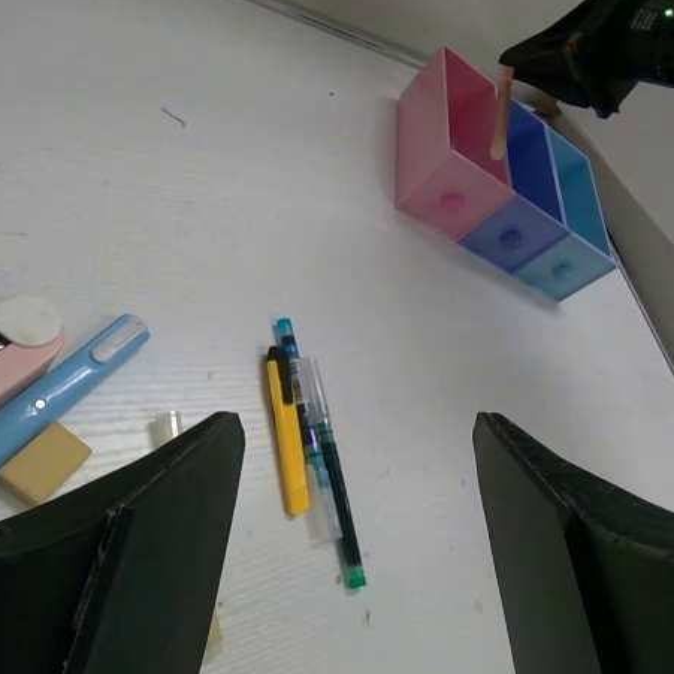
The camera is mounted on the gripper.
Question: From the camera's spot, on which side of the yellow pen at (277, 362) should I tell someone to look for the tan eraser at (35, 474), left or right?
Answer: Left

Question: After spinning the image half a turn, is the tan eraser at (35, 474) on the right-hand side?
Answer: Yes

Question: If a level laser beam moves upward across the image from its bottom, which of the tan eraser at (35, 474) or the yellow pen at (277, 362) does it cross first?
Answer: The tan eraser

